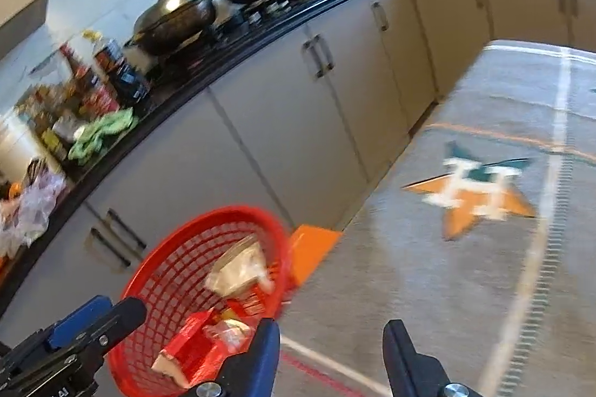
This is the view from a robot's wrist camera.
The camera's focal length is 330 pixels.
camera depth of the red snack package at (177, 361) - 28.4 centimetres
